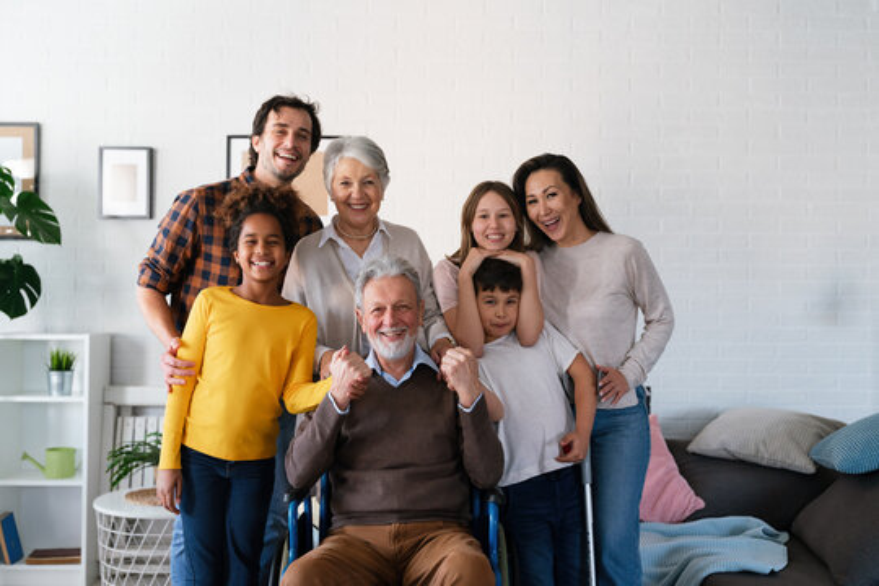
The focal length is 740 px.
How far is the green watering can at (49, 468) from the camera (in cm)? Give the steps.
Edges: (21, 459), (77, 459)
Real size ≈ 27.4 cm
Size in pixels = 77 - 21 = 56 px
Distance = focal length * real size / size in pixels = 740 * 27.4 / 56 = 362.1 cm
